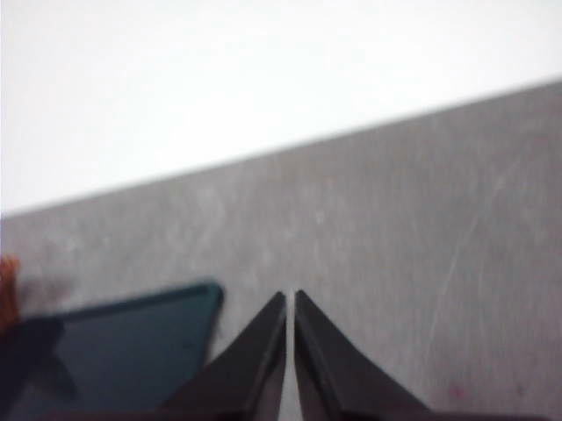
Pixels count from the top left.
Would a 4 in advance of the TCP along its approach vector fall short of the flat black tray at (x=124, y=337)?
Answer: yes
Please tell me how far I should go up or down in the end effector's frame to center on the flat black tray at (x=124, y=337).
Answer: down: 7.5 in
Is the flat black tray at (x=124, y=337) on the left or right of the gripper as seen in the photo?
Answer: left
